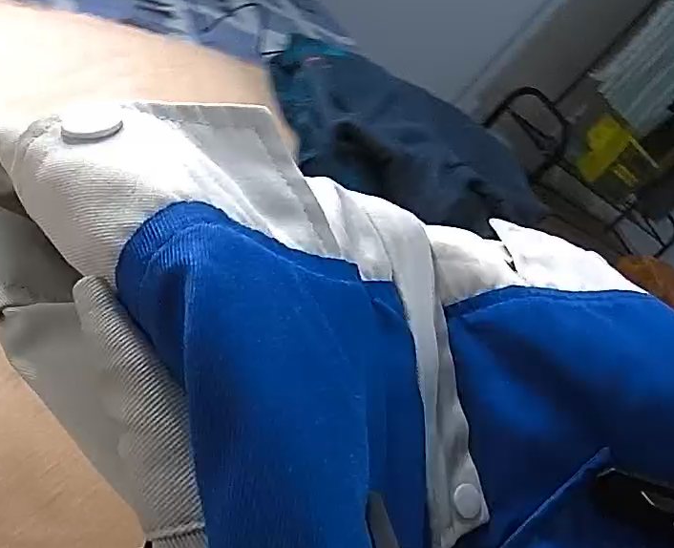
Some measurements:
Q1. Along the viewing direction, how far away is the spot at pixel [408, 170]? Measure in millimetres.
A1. Approx. 497 mm

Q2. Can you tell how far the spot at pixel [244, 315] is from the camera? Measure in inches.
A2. Approx. 3.5 in

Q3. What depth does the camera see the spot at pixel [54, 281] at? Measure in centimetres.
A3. Approx. 10.9 cm

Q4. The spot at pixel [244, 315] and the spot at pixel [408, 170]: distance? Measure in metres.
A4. Approx. 0.426 m

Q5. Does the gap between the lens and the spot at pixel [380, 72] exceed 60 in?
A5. Nope

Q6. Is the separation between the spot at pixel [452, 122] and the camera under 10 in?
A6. Nope

